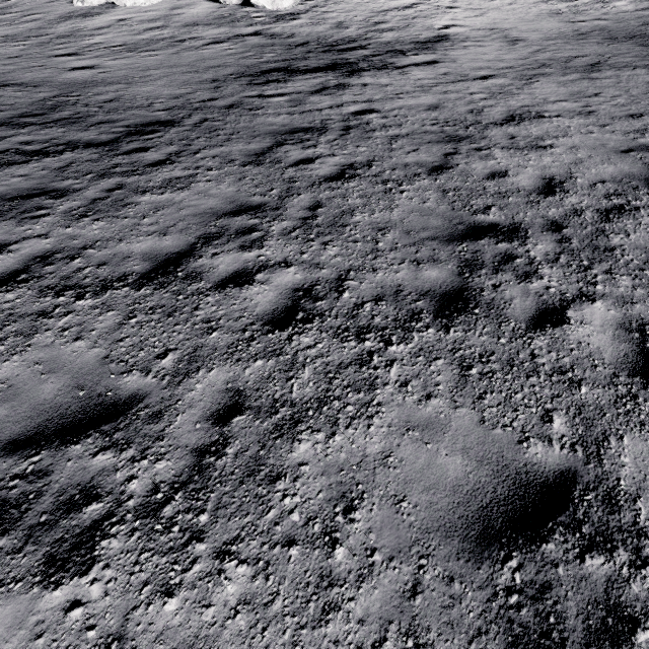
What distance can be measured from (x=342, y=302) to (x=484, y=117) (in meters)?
8.42

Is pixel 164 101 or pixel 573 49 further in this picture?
pixel 573 49

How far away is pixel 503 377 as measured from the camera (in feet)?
11.5

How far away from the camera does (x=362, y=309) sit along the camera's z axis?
4.21m

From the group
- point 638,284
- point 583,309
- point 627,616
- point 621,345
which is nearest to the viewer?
point 627,616

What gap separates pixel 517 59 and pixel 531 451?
56.0ft

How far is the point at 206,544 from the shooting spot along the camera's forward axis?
2.53 metres

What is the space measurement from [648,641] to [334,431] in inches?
98.9

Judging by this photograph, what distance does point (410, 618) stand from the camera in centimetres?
224

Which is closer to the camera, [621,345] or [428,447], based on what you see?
[428,447]

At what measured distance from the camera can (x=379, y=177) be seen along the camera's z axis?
6.77m

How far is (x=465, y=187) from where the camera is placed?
6.45 metres

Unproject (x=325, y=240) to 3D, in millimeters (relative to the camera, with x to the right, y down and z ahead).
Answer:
(8, -1354, 5250)

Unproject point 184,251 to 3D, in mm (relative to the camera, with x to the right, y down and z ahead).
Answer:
(-2189, -1130, 5059)

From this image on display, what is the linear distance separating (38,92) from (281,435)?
50.9ft

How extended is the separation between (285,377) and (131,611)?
2.12 meters

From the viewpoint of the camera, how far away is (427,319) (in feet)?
13.4

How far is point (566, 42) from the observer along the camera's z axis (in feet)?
50.3

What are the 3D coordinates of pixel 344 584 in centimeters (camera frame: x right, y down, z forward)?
(14, 189, 236)

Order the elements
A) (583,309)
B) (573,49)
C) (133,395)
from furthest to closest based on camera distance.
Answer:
(573,49) > (583,309) > (133,395)

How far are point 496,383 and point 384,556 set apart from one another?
2.03 metres

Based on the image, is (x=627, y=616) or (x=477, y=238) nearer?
(x=627, y=616)

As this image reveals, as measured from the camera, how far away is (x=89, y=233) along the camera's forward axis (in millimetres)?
5430
